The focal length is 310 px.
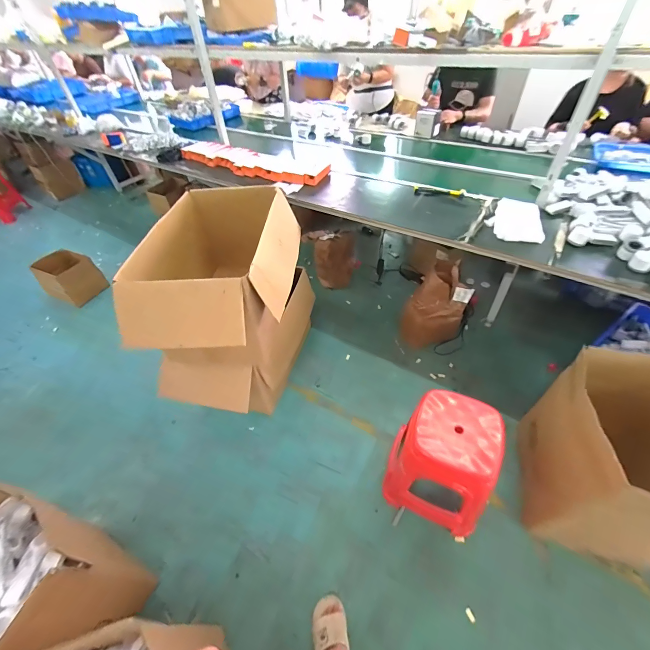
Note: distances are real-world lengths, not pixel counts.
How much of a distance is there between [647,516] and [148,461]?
1997mm

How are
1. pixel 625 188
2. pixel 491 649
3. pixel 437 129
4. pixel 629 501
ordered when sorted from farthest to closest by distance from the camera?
pixel 437 129 > pixel 625 188 > pixel 491 649 > pixel 629 501

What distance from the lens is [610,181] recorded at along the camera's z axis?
135.1cm

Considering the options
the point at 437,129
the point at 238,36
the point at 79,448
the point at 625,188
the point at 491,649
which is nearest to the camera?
the point at 491,649

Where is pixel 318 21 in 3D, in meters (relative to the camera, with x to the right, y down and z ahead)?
(-0.040, -1.723, 1.788)

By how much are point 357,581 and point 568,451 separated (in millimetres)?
897

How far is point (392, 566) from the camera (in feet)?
3.933

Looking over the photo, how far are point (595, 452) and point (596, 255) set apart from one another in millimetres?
699

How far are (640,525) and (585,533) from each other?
184 millimetres

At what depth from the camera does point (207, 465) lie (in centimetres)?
175.2

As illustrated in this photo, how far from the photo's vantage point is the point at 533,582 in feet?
3.883

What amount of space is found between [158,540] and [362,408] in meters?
1.136

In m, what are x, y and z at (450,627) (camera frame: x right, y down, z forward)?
(0.442, 1.066, 1.108)

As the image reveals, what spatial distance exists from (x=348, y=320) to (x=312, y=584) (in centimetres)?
145.1

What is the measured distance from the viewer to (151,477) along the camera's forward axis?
63.00 inches

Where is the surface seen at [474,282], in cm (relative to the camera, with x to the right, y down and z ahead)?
(102.9, -29.3, 217.0)

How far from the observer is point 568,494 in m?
1.125

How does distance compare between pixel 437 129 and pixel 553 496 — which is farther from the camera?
pixel 437 129

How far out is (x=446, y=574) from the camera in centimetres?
118.4

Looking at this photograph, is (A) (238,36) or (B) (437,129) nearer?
(A) (238,36)

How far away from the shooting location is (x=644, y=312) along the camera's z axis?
1620mm

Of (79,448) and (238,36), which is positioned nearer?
(79,448)

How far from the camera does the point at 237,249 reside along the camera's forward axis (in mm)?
1743
